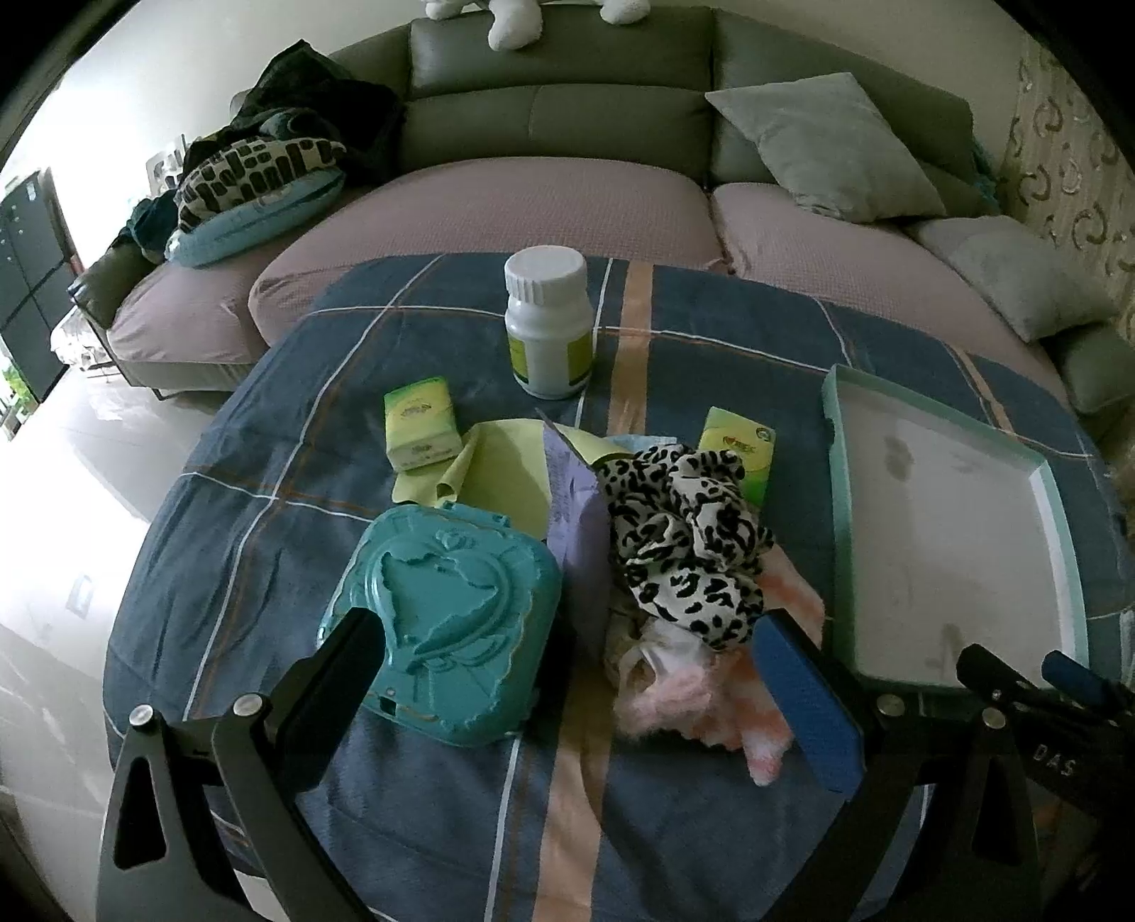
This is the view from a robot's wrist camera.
Would an on-camera flash light the white bottle at (550,315) less strongly than the teal pack? Answer: yes
If the gripper always grabs whichever remaining object is closest to the camera, would it grab the white bottle at (550,315) later than the teal pack? Answer: yes
